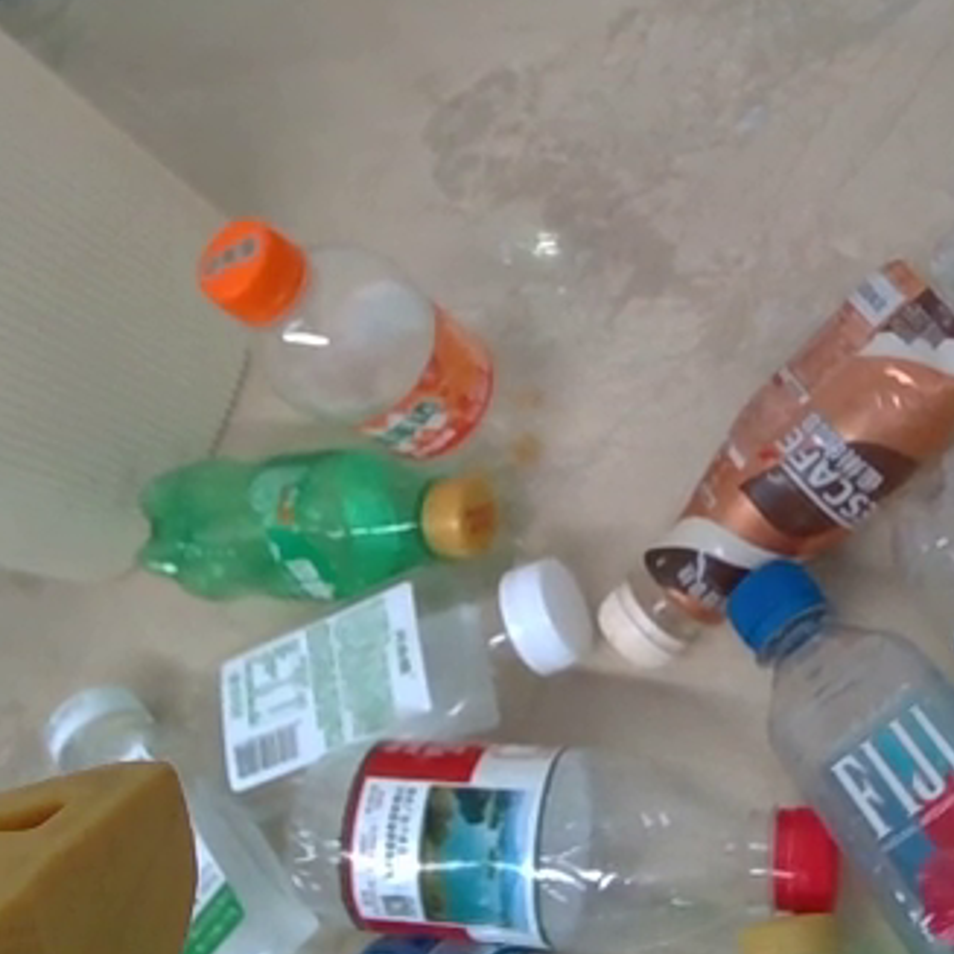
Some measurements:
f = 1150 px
Counting pixel columns from the left edge, does the green bottle seen at (316, 526) come after the middle column?
Answer: no
Moving sideways, through which edge could the orange cap seen at (252, 269) leave the frame only after the longer trip: right or left?
Answer: right
Panning which way, right or left, would carry the green bottle seen at (316, 526) out of view before it ever reaches the centre?
Answer: right
Does a band rising from the image's bottom edge touch the orange cap seen at (252, 269) before it touches the green bottle seen at (316, 526)?
Answer: no
If the orange cap seen at (252, 269) were slid straight up to the top edge of the photo, would it still be in the left half?
Answer: yes
